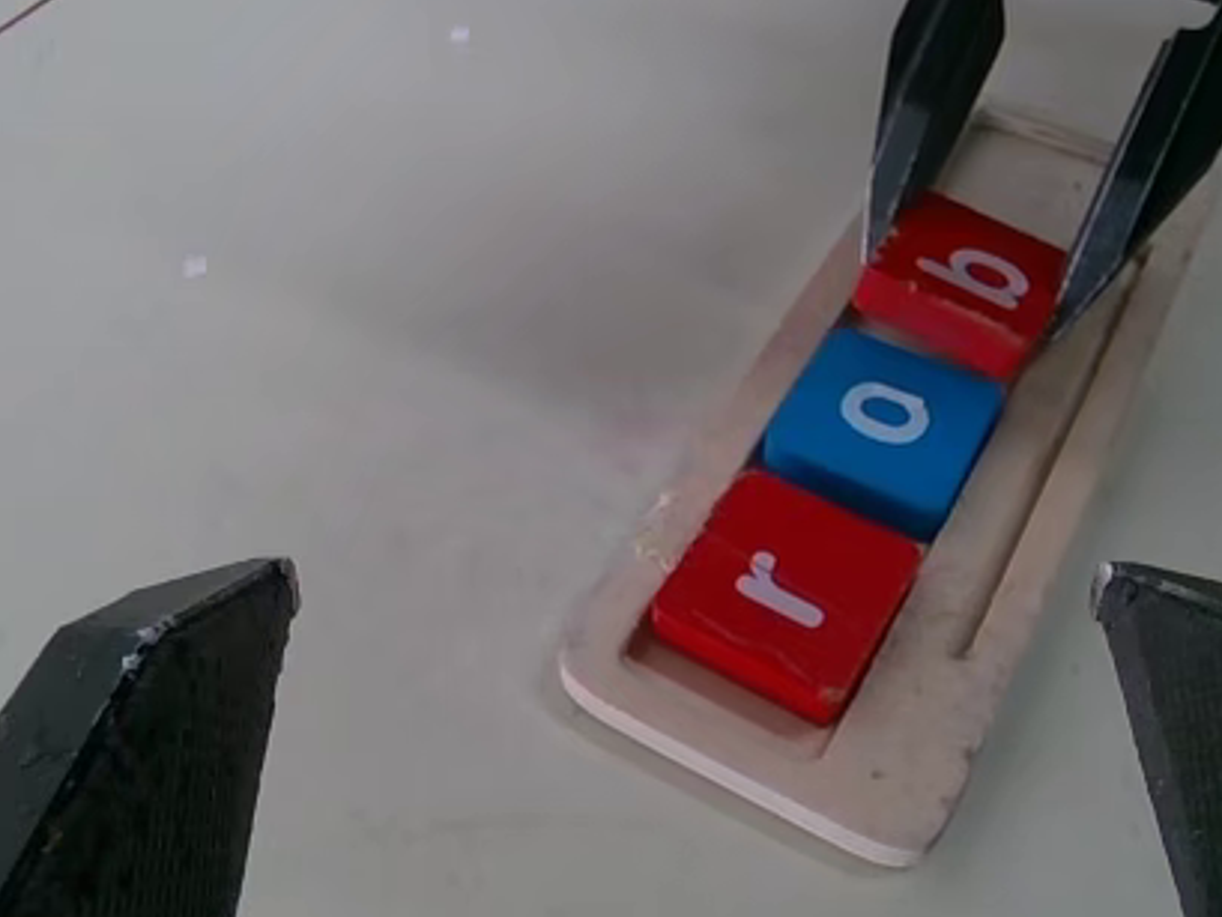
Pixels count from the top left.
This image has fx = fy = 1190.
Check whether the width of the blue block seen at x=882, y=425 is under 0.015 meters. No.
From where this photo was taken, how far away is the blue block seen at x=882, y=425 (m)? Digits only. 0.195
